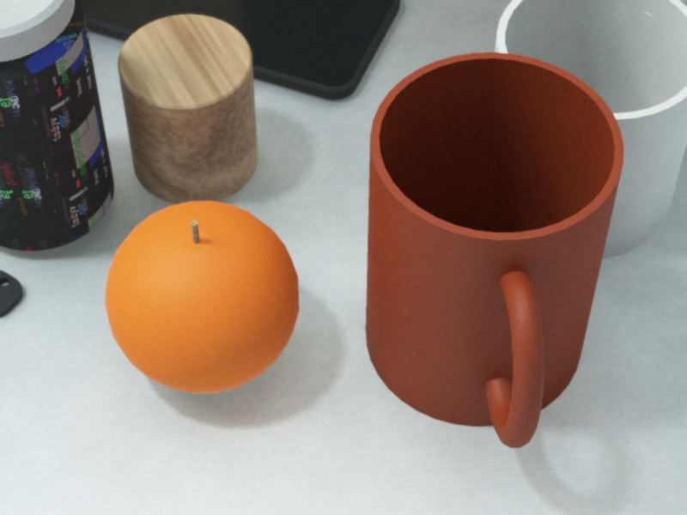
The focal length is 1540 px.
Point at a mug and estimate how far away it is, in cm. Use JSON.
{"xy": [465, 281], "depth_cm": 50.1}
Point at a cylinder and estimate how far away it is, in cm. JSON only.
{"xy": [190, 108], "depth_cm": 58.8}
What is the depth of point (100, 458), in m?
0.560
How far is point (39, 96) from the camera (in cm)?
54.9
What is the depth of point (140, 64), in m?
0.601
